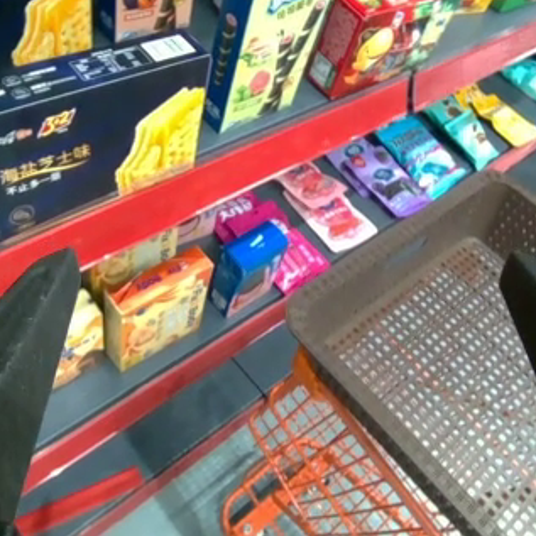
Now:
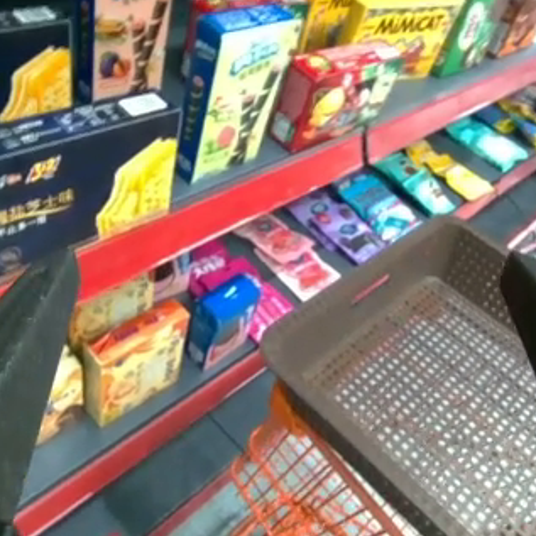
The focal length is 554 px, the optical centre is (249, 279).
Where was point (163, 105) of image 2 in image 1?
[190, 49]
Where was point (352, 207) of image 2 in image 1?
[389, 150]
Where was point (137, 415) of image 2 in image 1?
[158, 360]
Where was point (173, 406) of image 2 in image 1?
[195, 352]
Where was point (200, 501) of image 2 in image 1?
[218, 439]
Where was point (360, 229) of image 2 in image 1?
[396, 174]
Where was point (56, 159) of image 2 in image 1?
[70, 112]
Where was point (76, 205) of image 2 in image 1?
[93, 160]
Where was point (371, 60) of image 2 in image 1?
out of view
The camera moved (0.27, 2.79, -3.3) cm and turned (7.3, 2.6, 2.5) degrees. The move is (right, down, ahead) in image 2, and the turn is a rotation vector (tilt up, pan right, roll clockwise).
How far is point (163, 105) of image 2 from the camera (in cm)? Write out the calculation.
Same point in image 1: (190, 49)
Lens distortion: small
Corrected for the turn = (190, 49) rotated by (-7.3, -2.6, -2.5) degrees = (159, 130)
Disparity in y = 130 - 105 = 25 px
Pixels from centre = 130 - 279 = -149 px
Depth = (focal length * move down - pixels from centre * move ahead) / disparity = (554 * 2.79 - (-149) * (-3.3)) / 25 = (1545.66 - 491.7) / 25 = 1053.96 / 25 = 42.2 cm
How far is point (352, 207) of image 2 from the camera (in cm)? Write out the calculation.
Same point in image 1: (389, 150)
Lens distortion: small
Corrected for the turn = (389, 150) rotated by (-7.3, -2.6, -2.5) degrees = (356, 218)
Disparity in y = 218 - 207 = 11 px
Pixels from centre = 218 - 279 = -61 px
Depth = (focal length * move down - pixels from centre * move ahead) / disparity = (554 * 2.79 - (-61) * (-3.3)) / 11 = (1545.66 - 201.3) / 11 = 1344.36 / 11 = 122.2 cm
